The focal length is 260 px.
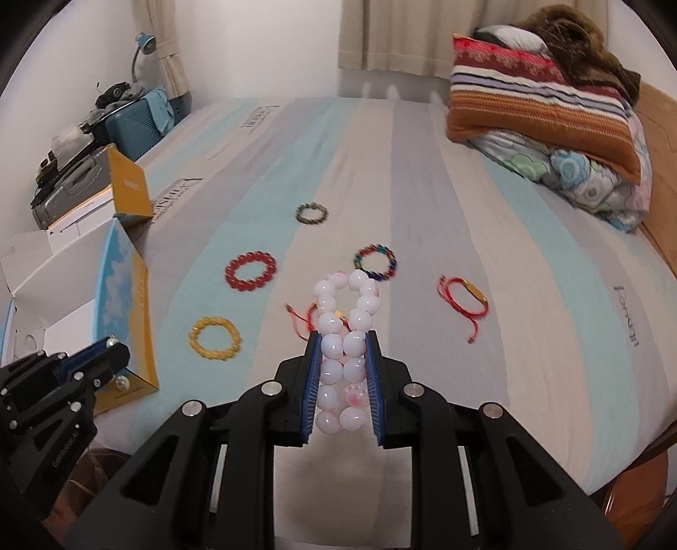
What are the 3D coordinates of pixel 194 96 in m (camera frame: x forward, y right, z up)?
(0.970, -0.809, 0.960)

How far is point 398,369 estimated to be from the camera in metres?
0.089

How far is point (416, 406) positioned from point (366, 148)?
71.0 cm

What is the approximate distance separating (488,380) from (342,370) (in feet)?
0.769

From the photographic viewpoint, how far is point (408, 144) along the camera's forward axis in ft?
2.270

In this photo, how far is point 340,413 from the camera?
3.95 inches

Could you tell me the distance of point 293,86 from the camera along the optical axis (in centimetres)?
96.7

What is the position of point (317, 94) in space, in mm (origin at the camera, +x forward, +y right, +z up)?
(995, -131, 844)

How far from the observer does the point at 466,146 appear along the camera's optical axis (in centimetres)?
72.3

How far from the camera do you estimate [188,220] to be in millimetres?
446

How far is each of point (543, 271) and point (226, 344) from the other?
503 mm

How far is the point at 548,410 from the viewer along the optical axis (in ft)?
0.703

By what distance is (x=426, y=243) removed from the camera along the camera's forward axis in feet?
1.311

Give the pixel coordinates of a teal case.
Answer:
(136, 123)

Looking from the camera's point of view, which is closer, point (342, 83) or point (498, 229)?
point (498, 229)

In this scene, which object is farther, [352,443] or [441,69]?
[441,69]

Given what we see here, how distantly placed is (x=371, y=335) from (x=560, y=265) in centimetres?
47.3

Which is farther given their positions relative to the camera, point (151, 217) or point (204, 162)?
point (204, 162)

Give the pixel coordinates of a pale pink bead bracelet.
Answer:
(345, 322)
